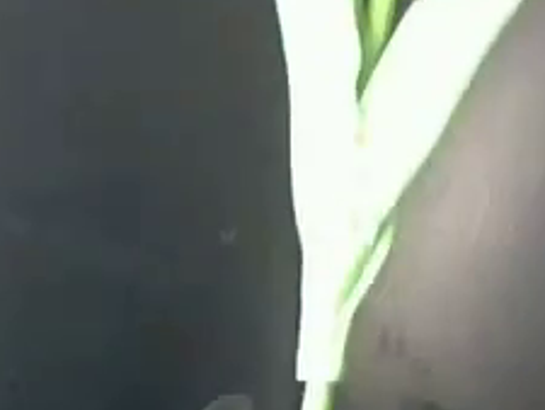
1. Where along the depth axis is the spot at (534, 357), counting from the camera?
roughly 13.4 centimetres
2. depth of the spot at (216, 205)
roughly 13.7 centimetres
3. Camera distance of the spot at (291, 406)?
roughly 13.1 centimetres
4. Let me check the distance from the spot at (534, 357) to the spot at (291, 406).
roughly 4.3 centimetres
